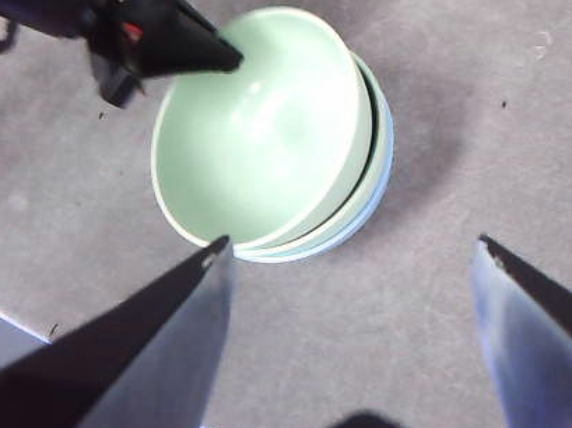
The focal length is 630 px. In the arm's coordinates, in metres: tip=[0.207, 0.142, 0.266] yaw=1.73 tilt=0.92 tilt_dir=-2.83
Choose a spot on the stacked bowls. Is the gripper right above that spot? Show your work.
Stacked bowls: pixel (269, 134)
Going straight down, the gripper lands at: (441, 424)
Gap right in the picture: about -0.096 m
Gap up in the picture: about 0.164 m
Picture right, in the arm's axes = (cos(yaw), sin(yaw)) = (cos(1.73), sin(1.73)) = (-0.159, 0.987)
Picture up, in the arm's axes = (-sin(yaw), cos(yaw)) = (-0.987, -0.159)
Move = gap right * picture right + gap up * picture up = -0.096 * (-0.159, 0.987) + 0.164 * (-0.987, -0.159) = (-0.147, -0.121) m
Goal = tip + move = (0.207, 0.142) + (-0.147, -0.121) = (0.060, 0.021) m
Length of the move = sqrt((-0.147)^2 + (-0.121)^2) = 0.190 m
Lined up (within 0.02 m)? 0.190 >= 0.02, so no
